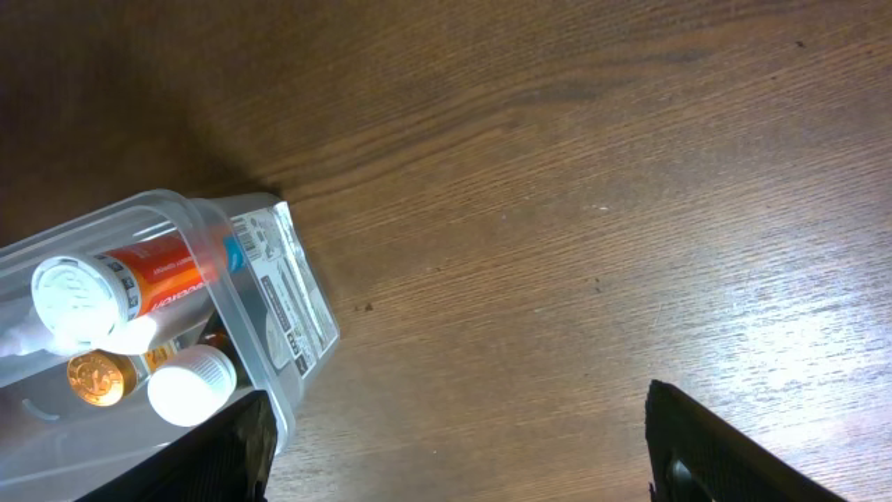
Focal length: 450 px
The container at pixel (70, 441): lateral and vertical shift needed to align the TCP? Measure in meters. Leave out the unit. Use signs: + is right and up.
-0.306, -0.224
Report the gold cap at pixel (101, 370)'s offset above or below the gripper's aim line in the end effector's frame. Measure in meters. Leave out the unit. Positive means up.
-0.107
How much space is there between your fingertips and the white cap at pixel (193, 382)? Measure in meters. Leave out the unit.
0.139
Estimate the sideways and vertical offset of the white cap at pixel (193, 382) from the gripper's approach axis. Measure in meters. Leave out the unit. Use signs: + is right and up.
-0.103, -0.056
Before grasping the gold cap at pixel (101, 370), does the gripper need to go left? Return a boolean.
true
